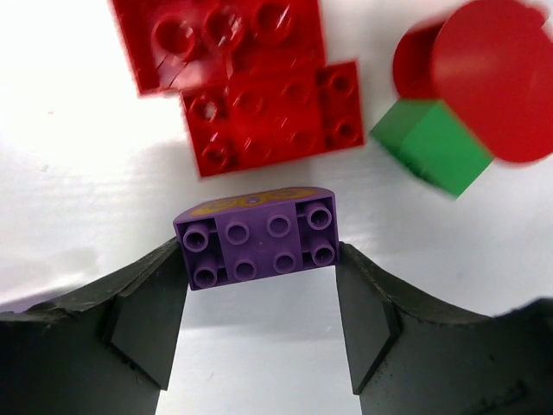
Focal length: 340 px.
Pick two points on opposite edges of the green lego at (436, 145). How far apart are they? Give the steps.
True span ≈ 4.0 cm
Edges: (394, 105), (472, 180)
Span in pixels = √((472 − 394)² + (180 − 105)²) = 108 px
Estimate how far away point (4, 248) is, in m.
0.146
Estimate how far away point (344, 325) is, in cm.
12.4
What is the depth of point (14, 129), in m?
0.131
